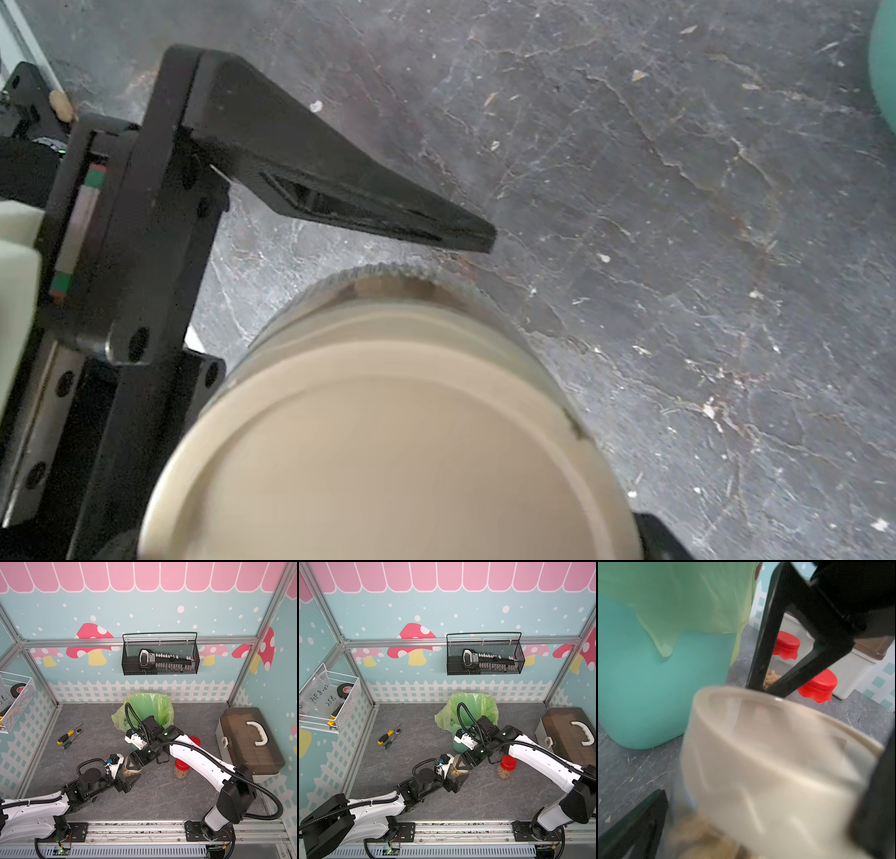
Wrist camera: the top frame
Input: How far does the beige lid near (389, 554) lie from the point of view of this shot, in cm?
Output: Around 9.0 centimeters
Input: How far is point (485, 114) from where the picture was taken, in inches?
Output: Around 11.0 inches
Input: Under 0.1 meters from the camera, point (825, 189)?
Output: No
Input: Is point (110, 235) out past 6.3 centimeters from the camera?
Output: Yes
